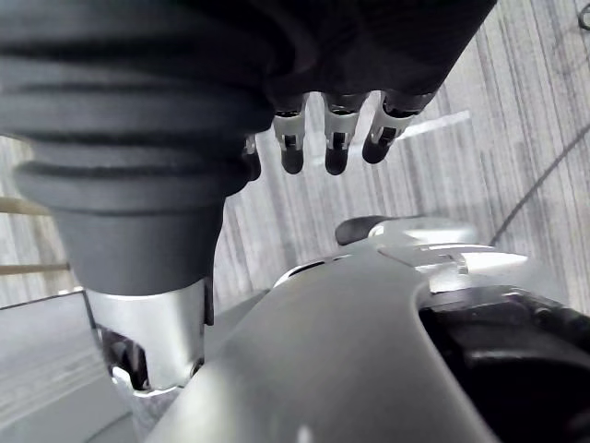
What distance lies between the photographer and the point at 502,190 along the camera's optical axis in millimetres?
523

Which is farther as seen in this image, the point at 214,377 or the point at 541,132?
the point at 541,132

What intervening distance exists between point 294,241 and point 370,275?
50.3cm

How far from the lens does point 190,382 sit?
0.07 m

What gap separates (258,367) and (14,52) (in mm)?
74

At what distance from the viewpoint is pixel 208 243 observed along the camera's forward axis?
6.4cm

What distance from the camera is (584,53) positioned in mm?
468

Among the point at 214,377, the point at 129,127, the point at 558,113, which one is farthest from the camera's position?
the point at 558,113

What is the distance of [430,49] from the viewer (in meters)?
0.07

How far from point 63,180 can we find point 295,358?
64 mm

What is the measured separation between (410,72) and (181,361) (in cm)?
9.5

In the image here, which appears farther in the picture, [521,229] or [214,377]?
[521,229]

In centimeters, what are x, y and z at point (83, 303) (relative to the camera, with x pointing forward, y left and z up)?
(80.2, 58.3, -20.4)

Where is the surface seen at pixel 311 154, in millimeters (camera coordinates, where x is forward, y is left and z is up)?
(627, -53, 173)

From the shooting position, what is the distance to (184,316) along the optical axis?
0.07 metres

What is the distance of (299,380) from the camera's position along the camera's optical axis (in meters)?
0.07

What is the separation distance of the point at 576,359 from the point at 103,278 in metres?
0.19

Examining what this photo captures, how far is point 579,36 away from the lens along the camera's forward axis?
468mm

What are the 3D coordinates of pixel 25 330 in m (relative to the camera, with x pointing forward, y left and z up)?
(0.653, 0.616, -0.233)

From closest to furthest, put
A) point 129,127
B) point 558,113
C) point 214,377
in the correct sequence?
point 129,127 < point 214,377 < point 558,113

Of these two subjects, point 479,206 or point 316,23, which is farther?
point 479,206

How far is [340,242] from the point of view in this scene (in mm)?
604

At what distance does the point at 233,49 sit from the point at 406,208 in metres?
0.59
